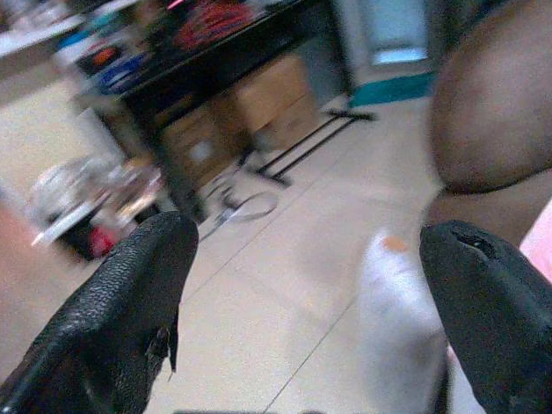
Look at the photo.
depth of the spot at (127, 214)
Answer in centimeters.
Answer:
149.0 cm
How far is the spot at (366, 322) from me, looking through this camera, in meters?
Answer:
0.715 m
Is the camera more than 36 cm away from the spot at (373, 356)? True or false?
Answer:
true
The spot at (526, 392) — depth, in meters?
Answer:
0.063 m
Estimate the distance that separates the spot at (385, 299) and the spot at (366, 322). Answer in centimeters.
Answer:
8.8 cm
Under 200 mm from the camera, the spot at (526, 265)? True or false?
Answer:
true
